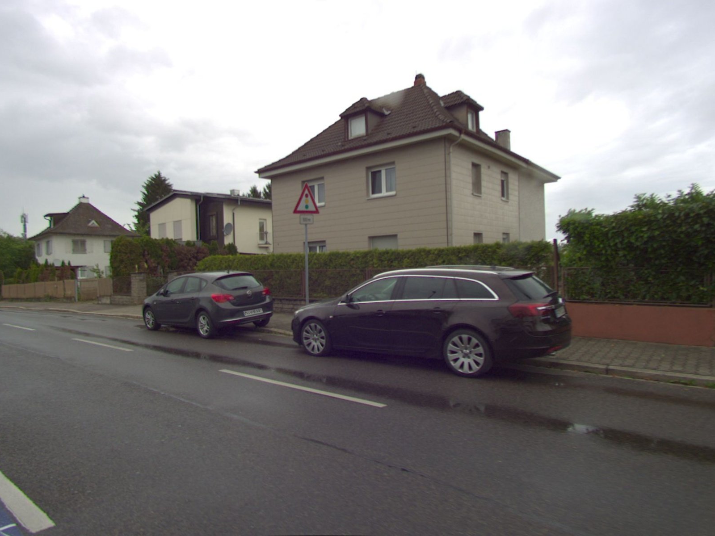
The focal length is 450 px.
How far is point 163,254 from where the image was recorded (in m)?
22.1

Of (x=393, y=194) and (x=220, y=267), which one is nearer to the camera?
(x=220, y=267)

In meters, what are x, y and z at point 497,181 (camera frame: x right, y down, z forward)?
(6.32, -3.81, 20.79)

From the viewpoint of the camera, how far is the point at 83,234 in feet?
144

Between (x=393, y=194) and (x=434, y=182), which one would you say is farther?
(x=393, y=194)

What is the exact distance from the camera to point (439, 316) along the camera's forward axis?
6456 mm

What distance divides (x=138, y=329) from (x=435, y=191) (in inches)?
441

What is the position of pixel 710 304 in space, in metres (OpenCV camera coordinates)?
(5.71, 0.57, 7.70)

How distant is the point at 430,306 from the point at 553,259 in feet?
14.4

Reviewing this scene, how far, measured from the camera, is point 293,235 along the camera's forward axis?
70.8ft

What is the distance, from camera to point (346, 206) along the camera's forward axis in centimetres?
1952

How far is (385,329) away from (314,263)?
22.8 feet

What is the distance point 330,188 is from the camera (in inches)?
792

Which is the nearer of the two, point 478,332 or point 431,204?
point 478,332

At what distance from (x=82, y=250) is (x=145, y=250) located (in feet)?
94.5

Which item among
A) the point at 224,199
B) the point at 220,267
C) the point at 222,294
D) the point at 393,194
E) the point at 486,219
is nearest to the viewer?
the point at 222,294

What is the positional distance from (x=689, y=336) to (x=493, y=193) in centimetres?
1335

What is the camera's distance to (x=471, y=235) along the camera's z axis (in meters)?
18.3

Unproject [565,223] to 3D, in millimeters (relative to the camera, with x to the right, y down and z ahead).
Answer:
(3858, -814, 8641)

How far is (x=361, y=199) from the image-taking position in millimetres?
19011

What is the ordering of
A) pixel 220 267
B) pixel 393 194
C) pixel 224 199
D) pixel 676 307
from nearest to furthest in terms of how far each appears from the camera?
pixel 676 307
pixel 220 267
pixel 393 194
pixel 224 199

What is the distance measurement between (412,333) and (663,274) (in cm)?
473

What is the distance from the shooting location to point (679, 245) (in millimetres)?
7766
